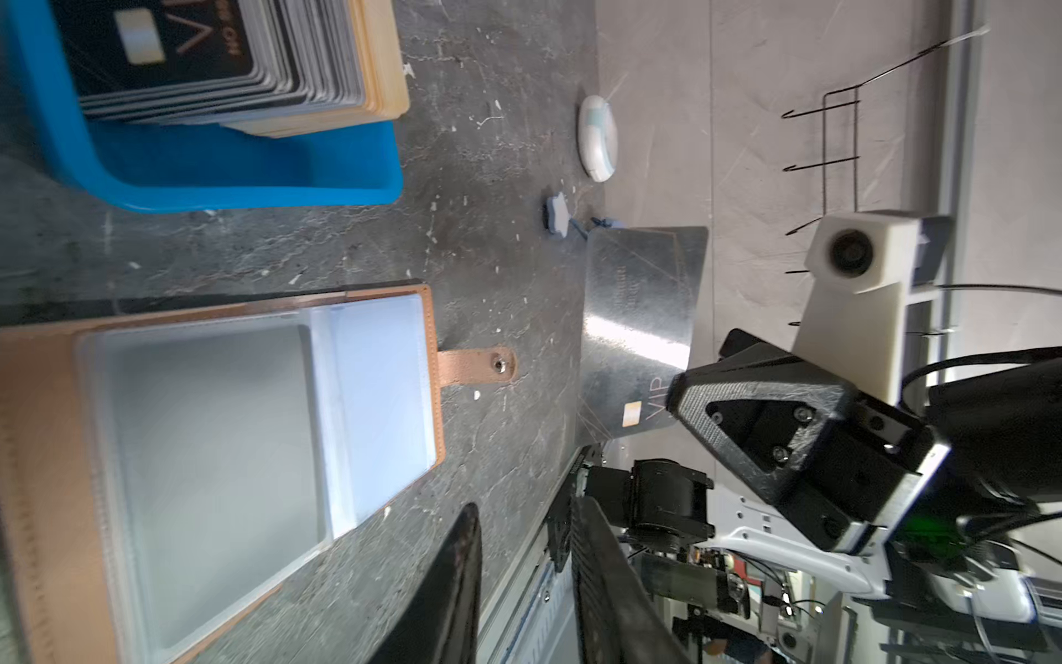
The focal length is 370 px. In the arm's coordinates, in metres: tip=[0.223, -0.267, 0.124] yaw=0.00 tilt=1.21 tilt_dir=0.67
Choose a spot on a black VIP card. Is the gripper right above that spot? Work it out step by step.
Black VIP card: at (134, 45)
Going straight down, the gripper lands at: (272, 481)
Error right in the picture ≈ -0.059 m
Error up in the picture ≈ 0.113 m
Picture right, in the arm's axes = (cos(yaw), sin(yaw)) = (cos(0.00), sin(0.00)) = (1.000, 0.000)
Picture up, in the arm's axes = (-sin(yaw), cos(yaw)) = (0.000, 1.000)
Move = error right × picture right + error up × picture up = -0.059 × (1.000, 0.000) + 0.113 × (0.000, 1.000) = (-0.059, 0.113) m
Target = tip + move = (0.223, -0.267) + (-0.059, 0.113) = (0.164, -0.154) m
Length of the move = √((-0.059)² + 0.113²) = 0.127 m
Lined up (within 0.02 m)? 0.127 ≥ 0.02, so no
